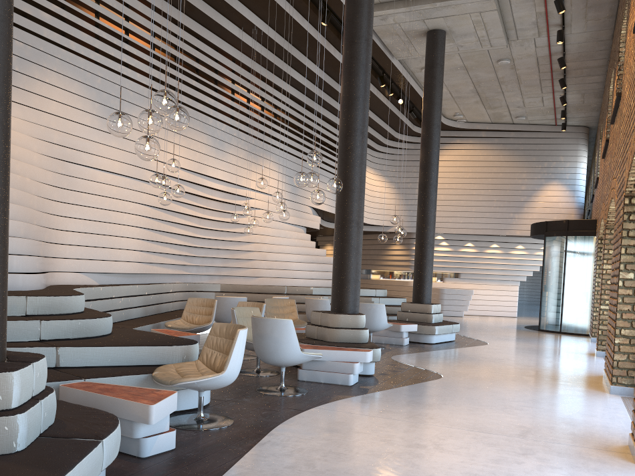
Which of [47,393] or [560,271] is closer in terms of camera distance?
[47,393]

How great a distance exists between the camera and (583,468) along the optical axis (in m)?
3.77

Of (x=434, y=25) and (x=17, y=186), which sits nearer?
(x=17, y=186)

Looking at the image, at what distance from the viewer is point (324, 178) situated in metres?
15.8

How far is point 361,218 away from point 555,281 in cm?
886

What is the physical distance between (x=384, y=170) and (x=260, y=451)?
1651 centimetres

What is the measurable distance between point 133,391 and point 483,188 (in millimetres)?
17015

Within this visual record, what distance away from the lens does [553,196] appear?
18.9 metres

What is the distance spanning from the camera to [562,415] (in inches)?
210

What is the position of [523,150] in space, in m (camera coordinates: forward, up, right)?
(19.17, 2.74, 6.48)

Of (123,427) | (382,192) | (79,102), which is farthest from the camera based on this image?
(382,192)

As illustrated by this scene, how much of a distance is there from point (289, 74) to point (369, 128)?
521 cm

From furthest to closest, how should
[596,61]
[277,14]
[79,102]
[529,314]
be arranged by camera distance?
[529,314]
[596,61]
[277,14]
[79,102]

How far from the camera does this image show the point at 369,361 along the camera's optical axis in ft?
21.2

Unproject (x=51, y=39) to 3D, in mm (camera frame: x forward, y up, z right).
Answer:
(7571, 2455, -3322)

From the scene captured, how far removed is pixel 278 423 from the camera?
457cm

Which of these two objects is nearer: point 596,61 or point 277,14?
point 277,14

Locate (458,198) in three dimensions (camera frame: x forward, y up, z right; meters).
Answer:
(19.43, 1.26, 4.55)

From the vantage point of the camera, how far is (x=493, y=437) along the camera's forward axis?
4444mm

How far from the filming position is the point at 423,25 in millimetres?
11769

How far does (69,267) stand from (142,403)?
190 inches

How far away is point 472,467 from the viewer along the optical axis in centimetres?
368

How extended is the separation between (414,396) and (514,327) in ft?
35.8
